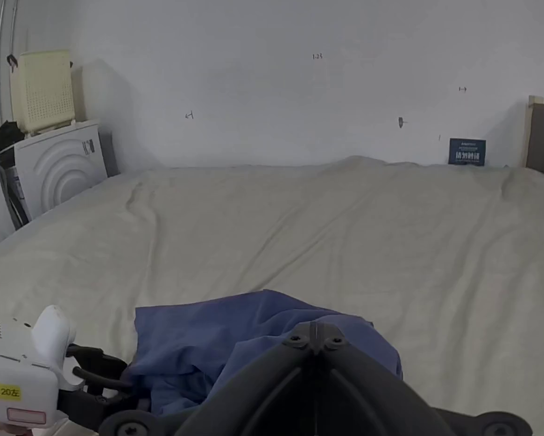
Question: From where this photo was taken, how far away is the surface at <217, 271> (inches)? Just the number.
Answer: 17.9

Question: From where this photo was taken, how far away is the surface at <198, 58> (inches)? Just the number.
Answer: 43.0

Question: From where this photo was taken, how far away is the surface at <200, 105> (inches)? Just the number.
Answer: 46.8

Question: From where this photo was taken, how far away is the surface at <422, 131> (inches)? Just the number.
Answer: 36.7

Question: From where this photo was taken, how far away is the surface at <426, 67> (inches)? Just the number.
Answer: 32.3

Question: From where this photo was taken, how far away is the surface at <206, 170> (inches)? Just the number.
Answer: 44.5

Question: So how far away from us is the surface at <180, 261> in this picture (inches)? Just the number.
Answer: 19.5

